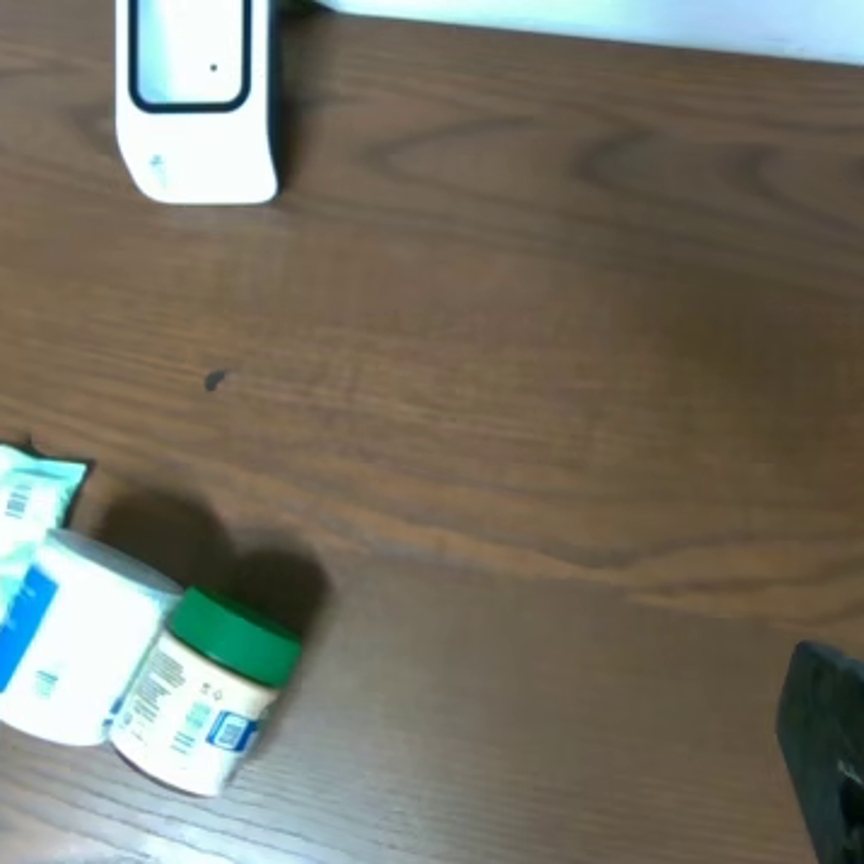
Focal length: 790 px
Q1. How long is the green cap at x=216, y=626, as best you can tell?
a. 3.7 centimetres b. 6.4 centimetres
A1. b

